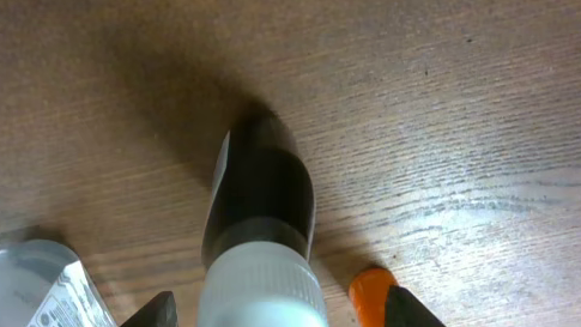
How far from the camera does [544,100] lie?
191 mm

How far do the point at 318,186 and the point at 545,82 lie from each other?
11.6 cm

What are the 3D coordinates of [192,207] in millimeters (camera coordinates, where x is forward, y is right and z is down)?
(189, -49, 22)

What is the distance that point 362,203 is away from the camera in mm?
199

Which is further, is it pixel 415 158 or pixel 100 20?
pixel 415 158

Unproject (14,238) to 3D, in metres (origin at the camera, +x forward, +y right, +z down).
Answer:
(0.184, -0.138, 0.038)

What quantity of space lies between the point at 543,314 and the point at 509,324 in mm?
21

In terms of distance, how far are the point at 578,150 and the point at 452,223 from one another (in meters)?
0.070

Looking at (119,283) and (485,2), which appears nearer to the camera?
(485,2)

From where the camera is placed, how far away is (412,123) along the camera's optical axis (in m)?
0.187

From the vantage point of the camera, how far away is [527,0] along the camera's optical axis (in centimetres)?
17.3

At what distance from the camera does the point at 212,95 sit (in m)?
0.170

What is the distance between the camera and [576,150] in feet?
0.665

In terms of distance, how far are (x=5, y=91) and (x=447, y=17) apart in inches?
7.59

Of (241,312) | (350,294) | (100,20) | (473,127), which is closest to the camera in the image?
(241,312)

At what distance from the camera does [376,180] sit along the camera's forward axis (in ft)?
0.641

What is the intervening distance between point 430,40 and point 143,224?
0.523ft

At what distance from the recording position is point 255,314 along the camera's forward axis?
7.8cm

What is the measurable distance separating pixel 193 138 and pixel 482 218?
155 mm

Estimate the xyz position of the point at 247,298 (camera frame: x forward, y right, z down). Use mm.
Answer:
(79, -9, 28)

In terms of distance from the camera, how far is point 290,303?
79mm

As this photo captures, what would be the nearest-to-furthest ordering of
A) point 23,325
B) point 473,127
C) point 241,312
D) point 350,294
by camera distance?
1. point 241,312
2. point 23,325
3. point 473,127
4. point 350,294

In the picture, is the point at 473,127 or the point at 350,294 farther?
the point at 350,294
